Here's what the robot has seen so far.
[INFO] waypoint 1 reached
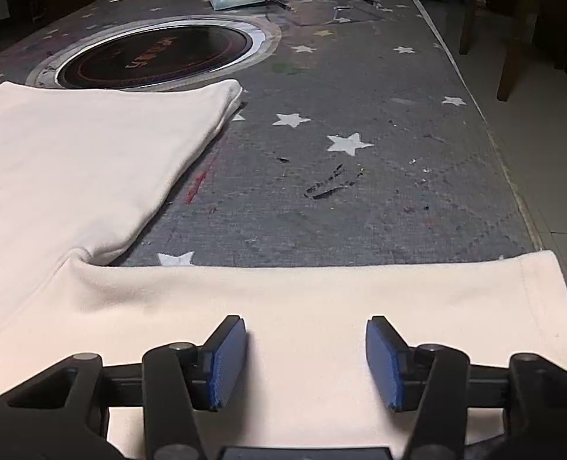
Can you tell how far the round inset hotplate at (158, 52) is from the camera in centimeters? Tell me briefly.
Around 48 cm.
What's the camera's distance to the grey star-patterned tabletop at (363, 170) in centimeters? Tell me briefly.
26 cm from the camera.
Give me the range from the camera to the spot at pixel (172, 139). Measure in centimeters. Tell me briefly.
Estimated at 28 cm.
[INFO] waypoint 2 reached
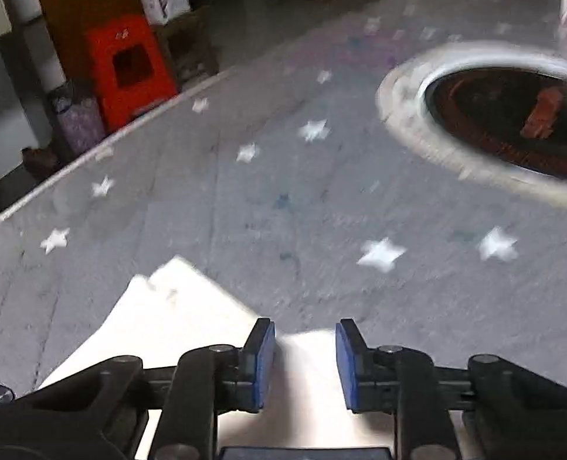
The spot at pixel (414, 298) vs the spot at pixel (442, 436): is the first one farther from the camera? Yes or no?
yes
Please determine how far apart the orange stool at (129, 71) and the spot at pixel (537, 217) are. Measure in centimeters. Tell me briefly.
Around 192 cm.
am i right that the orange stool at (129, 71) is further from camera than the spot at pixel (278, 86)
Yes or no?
yes
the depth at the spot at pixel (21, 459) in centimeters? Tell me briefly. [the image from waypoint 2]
Roughly 5 cm.
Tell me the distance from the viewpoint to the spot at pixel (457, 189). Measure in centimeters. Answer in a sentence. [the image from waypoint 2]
It's roughly 27 cm from the lens.
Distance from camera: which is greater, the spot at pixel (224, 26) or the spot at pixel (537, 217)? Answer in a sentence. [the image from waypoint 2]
That's the spot at pixel (224, 26).
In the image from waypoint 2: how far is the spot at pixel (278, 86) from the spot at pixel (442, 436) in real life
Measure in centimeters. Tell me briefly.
~42 cm
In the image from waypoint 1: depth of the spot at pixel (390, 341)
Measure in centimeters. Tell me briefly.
Approximately 11 cm.
